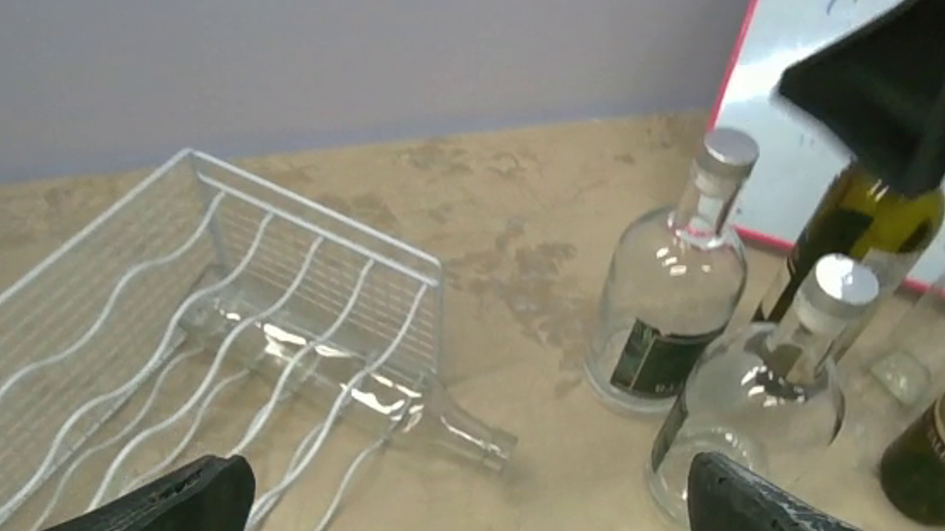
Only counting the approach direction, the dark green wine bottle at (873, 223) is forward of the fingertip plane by 28.8 centimetres.
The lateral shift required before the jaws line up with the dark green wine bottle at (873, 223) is 24.2 centimetres to the right.
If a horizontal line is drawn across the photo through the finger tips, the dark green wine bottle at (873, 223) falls above it.
